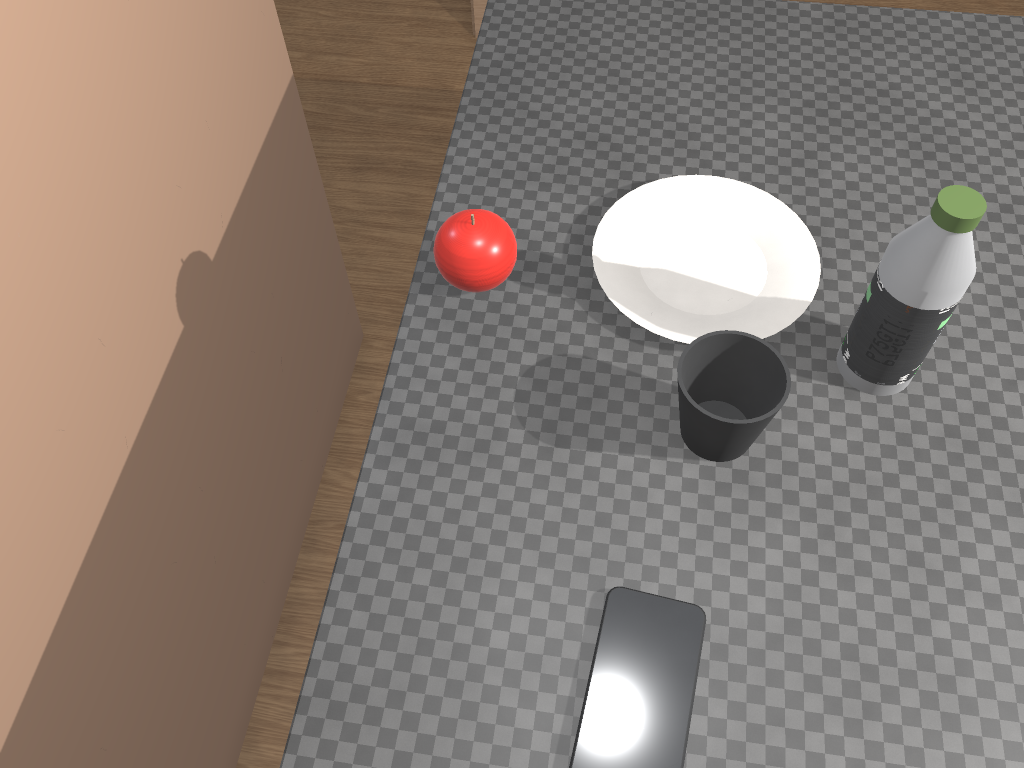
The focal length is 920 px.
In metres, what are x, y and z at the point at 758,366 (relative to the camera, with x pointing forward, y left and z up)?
(0.673, -0.181, 0.013)

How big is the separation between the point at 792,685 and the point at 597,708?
0.13 meters

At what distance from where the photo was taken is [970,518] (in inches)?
26.04

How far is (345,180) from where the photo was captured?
191.0 centimetres

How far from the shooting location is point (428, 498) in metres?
0.68

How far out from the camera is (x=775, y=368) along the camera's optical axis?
657mm

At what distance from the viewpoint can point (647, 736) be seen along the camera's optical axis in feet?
1.89

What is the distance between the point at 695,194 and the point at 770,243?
8.2 cm

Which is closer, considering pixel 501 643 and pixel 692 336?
pixel 501 643

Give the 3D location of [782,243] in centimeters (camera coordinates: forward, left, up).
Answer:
(79.6, -23.5, 12.2)

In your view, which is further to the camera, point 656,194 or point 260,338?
point 260,338

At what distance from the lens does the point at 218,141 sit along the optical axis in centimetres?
100.9

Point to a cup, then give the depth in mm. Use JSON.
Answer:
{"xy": [729, 391], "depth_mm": 706}

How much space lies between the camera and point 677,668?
599mm

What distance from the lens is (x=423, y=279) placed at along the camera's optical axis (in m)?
0.80

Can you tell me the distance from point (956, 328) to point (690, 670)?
37.5 cm

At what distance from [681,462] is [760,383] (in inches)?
3.26

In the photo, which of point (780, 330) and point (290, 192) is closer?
point (780, 330)
